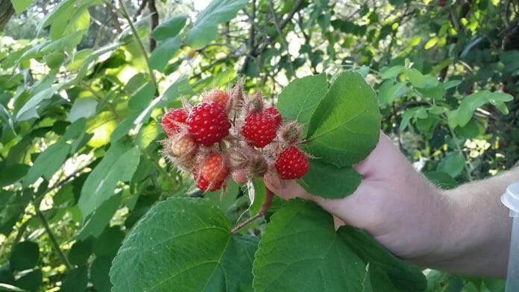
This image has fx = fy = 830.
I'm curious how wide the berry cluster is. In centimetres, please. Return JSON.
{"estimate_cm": 5.0}
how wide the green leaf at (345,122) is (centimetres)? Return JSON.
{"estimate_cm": 3.4}
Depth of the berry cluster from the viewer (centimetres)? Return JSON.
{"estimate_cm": 29.3}
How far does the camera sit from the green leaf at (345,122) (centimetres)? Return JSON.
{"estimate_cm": 30.2}
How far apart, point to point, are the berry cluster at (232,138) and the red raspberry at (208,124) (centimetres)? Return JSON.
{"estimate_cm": 1.4}
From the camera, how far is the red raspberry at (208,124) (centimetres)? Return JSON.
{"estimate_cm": 28.2}
